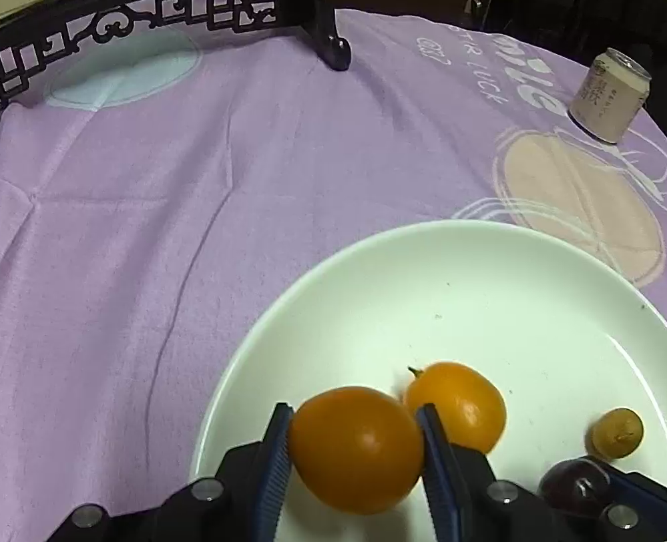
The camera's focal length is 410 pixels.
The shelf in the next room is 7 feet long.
[request] In terms of distance to the camera, which is greater: the surface at <589, 211> or the surface at <499, 387>?
[reply] the surface at <589, 211>
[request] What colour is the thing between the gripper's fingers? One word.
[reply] Orange
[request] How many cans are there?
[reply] There is one can.
[request] Looking at this photo, what's the depth of the spot near <85, 285>?
[reply] around 18.3cm
[request] Quick sanity check: the surface at <225, 437> more than 6cm out from the camera? Yes or no?
[reply] yes
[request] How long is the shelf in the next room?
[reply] The shelf in the next room is 7 feet long.
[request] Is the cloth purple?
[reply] Yes, it's light purple.
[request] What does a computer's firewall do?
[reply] Filters network traffic
